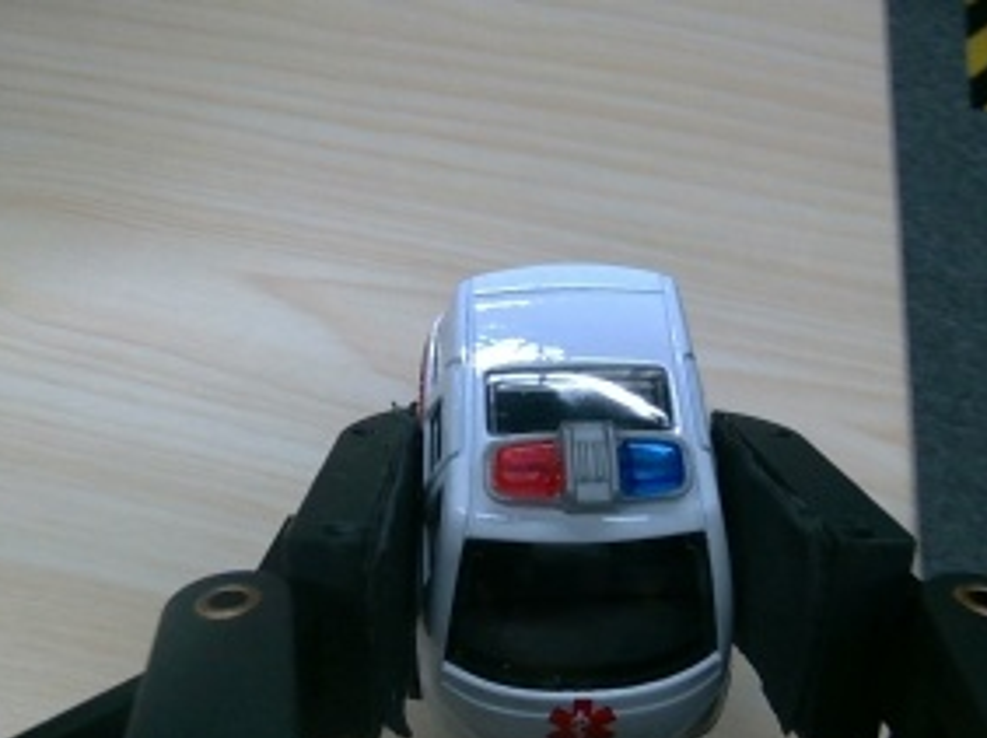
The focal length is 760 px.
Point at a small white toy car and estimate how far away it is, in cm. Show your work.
Position in the image: (575, 638)
Edge pixels: (430, 519), (720, 515)
Span in pixels = √((720 - 430)² + (519 - 515)²) = 290 px
Real span ≈ 3.1 cm
Distance from the camera = focal length × real span / span in pixels = 760 × 3.1 / 290 = 8.1 cm
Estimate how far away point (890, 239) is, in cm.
18.2
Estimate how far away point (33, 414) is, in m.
0.150
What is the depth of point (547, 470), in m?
0.080
